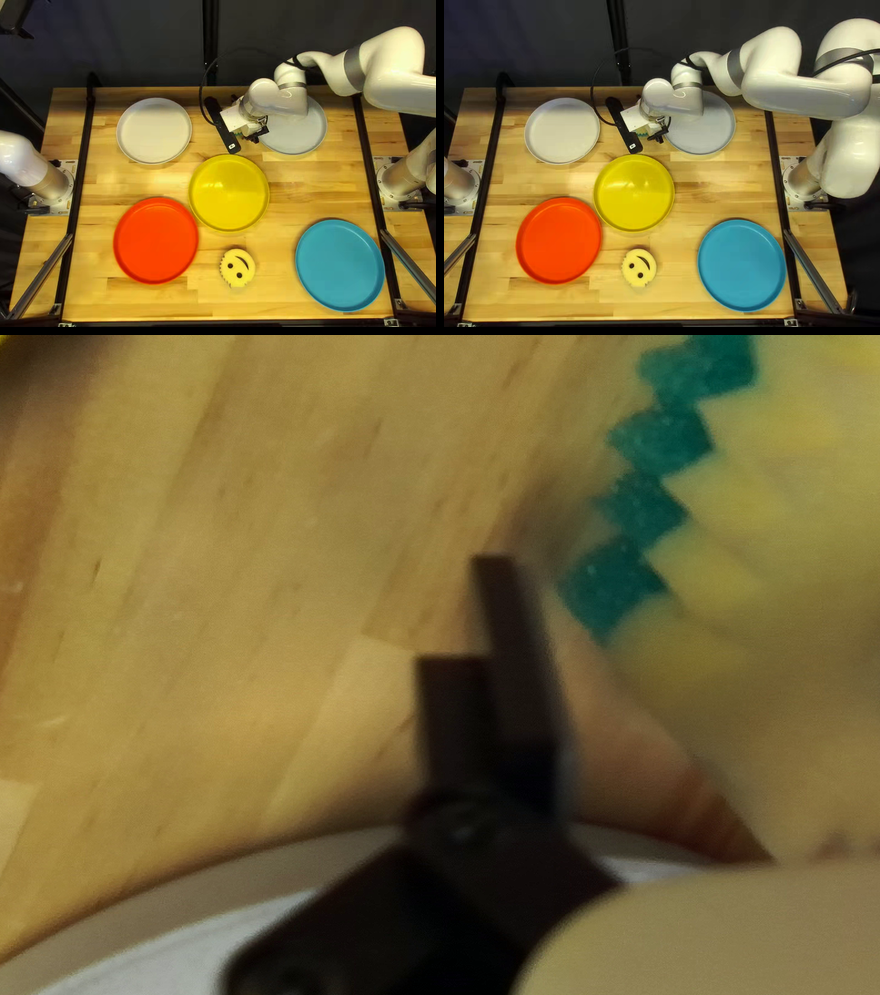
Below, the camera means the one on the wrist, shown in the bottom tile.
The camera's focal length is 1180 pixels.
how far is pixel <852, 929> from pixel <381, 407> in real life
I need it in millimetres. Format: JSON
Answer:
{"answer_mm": 103}
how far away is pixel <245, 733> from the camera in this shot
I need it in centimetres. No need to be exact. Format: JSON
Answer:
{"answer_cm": 18}
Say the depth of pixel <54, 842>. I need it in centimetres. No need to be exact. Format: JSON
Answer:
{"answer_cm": 18}
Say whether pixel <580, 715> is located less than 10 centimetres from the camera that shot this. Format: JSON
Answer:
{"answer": false}
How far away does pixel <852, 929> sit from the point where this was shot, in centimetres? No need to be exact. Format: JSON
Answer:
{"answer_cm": 8}
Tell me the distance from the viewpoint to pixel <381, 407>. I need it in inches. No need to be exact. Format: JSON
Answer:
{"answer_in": 6}
